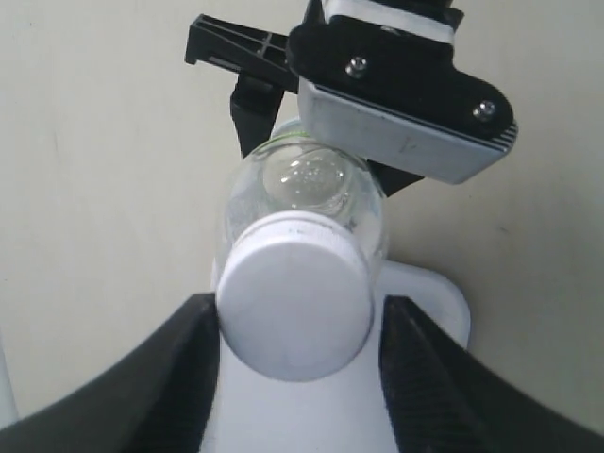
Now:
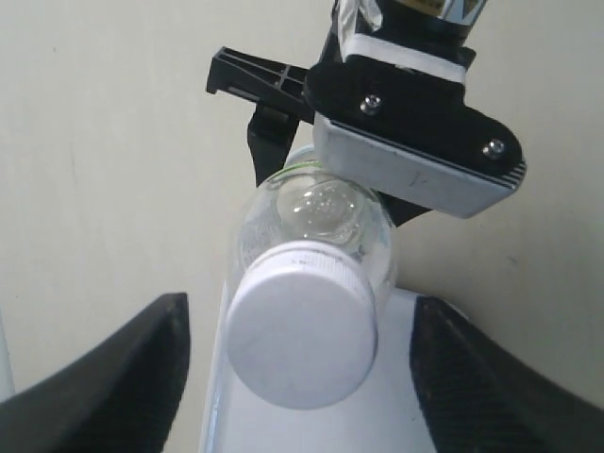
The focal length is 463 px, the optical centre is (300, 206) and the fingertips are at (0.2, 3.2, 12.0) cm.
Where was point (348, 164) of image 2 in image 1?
[335, 131]
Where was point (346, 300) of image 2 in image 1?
[341, 269]
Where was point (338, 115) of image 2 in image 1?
[323, 79]
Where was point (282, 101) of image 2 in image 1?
[265, 70]
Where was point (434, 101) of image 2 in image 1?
[422, 62]
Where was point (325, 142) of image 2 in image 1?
[310, 109]
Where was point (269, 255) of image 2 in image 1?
[259, 225]
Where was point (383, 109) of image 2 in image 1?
[370, 71]
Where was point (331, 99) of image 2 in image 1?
[315, 62]
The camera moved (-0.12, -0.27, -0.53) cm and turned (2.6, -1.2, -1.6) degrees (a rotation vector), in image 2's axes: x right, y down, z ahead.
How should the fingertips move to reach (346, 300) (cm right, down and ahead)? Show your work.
Same point in image 1: (341, 269)
Lens distortion: small
Corrected for the turn = (341, 269) rotated by (-2.6, 1.2, 1.6) degrees = (349, 292)
Disparity in y = 292 - 300 = -8 px, too small to triangulate
Depth by eye ≈ 10.7 cm
Right of the camera = (x - centre x) × depth / focal length = (346 - 300) × 10.7 / 463 = 1.1 cm
Down from the camera = (y - centre y) × depth / focal length = (300 - 206) × 10.7 / 463 = 2.2 cm
Offset = (right, down, depth) - fingertips = (1.1, 2.2, 10.7) - (0.2, 3.2, 12.0) = (0.9, -1.0, -1.3) cm
Between the fingers? maybe
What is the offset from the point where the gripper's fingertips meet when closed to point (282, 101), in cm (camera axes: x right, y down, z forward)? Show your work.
Same point in image 1: (265, 70)
Lens distortion: small
Corrected for the turn = (265, 70) rotated by (-2.6, 1.2, 1.6) degrees = (279, 92)
Disparity in y = 92 - 101 = -9 px, too small to triangulate
Depth by eye ≈ 22.7 cm
Right of the camera = (x - centre x) × depth / focal length = (282 - 300) × 22.7 / 463 = -0.9 cm
Down from the camera = (y - centre y) × depth / focal length = (101 - 206) × 22.7 / 463 = -5.1 cm
Offset = (right, down, depth) - fingertips = (-0.9, -5.1, 22.7) - (0.2, 3.2, 12.0) = (-1.1, -8.3, 10.7) cm
Between the fingers? no
